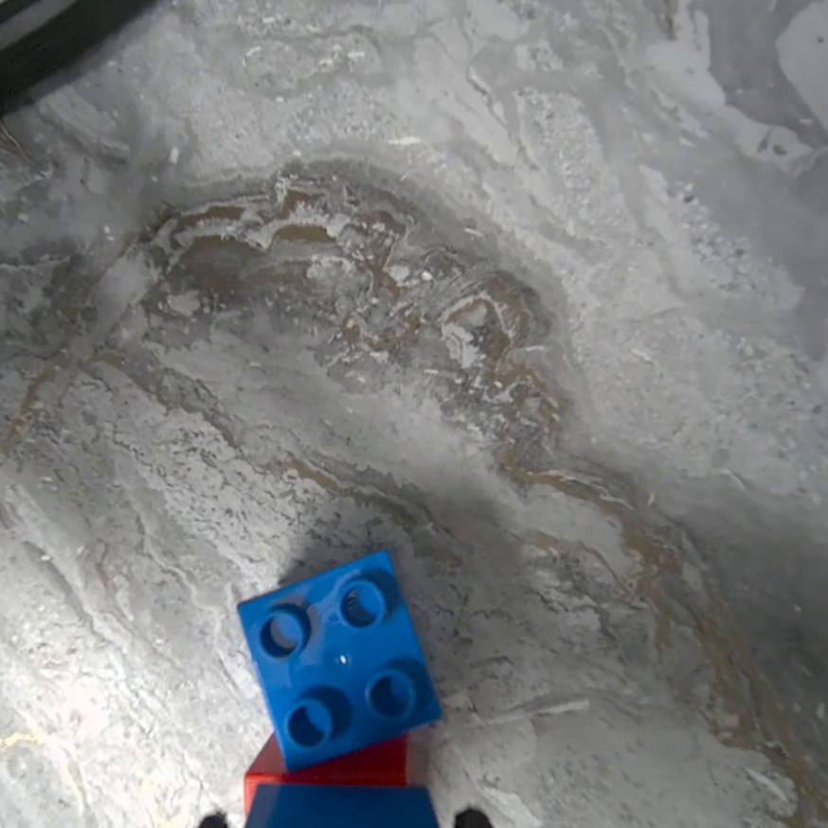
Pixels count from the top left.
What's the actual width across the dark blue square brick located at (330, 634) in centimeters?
3.0
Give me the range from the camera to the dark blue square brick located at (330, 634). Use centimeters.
12.1
